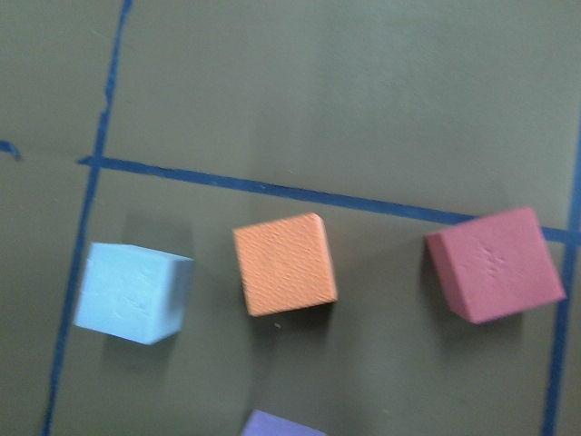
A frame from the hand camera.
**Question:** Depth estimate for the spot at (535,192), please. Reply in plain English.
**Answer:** Close to 325 mm.

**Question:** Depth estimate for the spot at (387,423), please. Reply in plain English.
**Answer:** Close to 328 mm.

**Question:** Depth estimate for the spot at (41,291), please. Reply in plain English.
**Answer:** Close to 375 mm.

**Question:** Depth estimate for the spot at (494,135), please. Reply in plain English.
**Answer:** Close to 332 mm.

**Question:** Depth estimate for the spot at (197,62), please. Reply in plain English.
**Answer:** Close to 371 mm.

